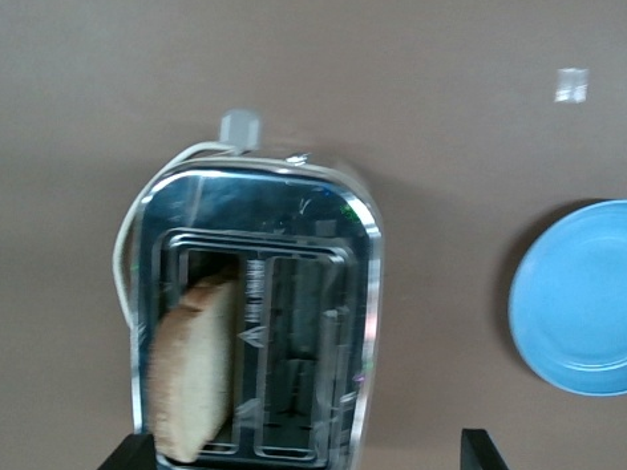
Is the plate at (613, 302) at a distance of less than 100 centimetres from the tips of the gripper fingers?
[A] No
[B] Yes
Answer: B
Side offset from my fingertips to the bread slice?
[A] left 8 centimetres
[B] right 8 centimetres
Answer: A
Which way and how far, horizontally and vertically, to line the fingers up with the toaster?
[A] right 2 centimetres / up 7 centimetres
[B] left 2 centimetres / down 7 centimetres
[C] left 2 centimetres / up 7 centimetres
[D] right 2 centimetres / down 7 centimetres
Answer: C
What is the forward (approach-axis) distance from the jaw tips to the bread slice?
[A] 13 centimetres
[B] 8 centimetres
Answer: A
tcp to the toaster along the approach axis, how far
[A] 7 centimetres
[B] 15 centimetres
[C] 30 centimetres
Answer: B
